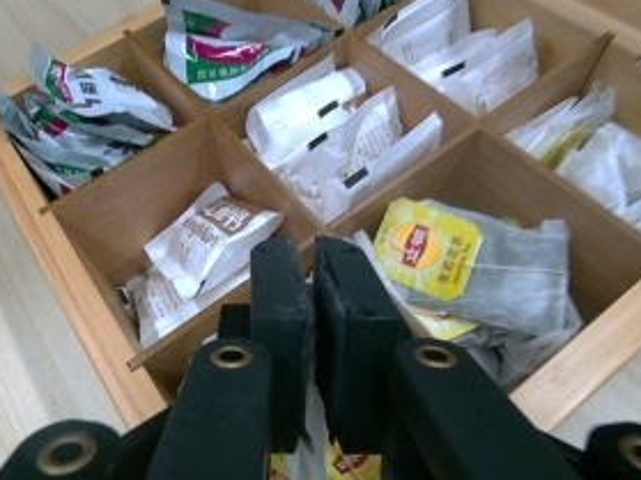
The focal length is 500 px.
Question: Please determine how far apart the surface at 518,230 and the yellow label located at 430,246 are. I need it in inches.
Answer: roughly 1.1 in

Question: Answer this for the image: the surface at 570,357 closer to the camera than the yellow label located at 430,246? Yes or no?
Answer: yes

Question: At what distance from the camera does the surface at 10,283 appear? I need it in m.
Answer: It's roughly 0.234 m from the lens.

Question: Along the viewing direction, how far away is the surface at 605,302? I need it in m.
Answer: About 0.177 m.

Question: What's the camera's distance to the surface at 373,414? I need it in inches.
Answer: The depth is 3.2 in.

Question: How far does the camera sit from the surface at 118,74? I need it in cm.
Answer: It's roughly 22.1 cm from the lens.

